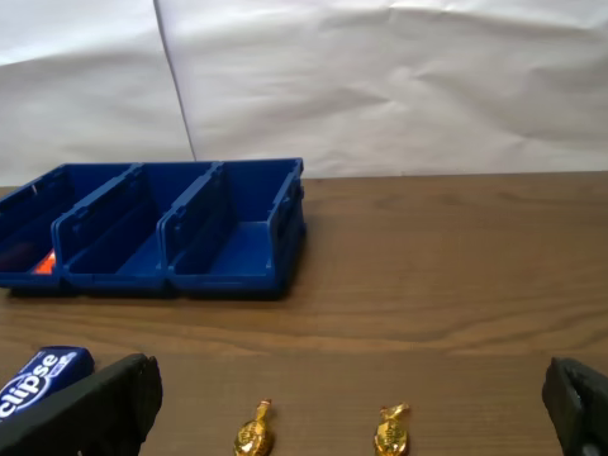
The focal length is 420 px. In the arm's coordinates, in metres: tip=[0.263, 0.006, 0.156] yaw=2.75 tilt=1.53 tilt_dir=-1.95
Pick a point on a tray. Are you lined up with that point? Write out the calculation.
Tray: at (237, 253)
Where the gripper would land, going straight down: below the image
Error right in the image ~ -0.146 m
Error up in the image ~ 0.301 m
Image right, in the arm's axes = (cos(yaw), sin(yaw)) = (cos(2.75), sin(2.75)) = (-0.924, 0.382)
Image up, in the arm's axes = (-sin(yaw), cos(yaw)) = (-0.382, -0.924)
Move = error right * image right + error up * image up = -0.146 * (-0.924, 0.382) + 0.301 * (-0.382, -0.924) = (0.020, -0.334) m
Target = tip + move = (0.263, 0.006) + (0.020, -0.334) = (0.283, -0.328) m
Distance to move = sqrt(0.020**2 + (-0.334)**2) = 0.335 m
Lined up (within 0.02 m)? 0.335 >= 0.02, so no
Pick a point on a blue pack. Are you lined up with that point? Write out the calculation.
Blue pack: at (18, 388)
Where the gripper would land, going straight down: below the image
Error right in the image ~ -0.238 m
Error up in the image ~ 0.108 m
Image right, in the arm's axes = (cos(yaw), sin(yaw)) = (cos(2.75), sin(2.75)) = (-0.924, 0.382)
Image up, in the arm's axes = (-sin(yaw), cos(yaw)) = (-0.382, -0.924)
Move = error right * image right + error up * image up = -0.238 * (-0.924, 0.382) + 0.108 * (-0.382, -0.924) = (0.179, -0.191) m
Target = tip + move = (0.263, 0.006) + (0.179, -0.191) = (0.442, -0.185) m
Distance to move = sqrt(0.179**2 + (-0.191)**2) = 0.262 m
Lined up (within 0.02 m)? 0.262 >= 0.02, so no
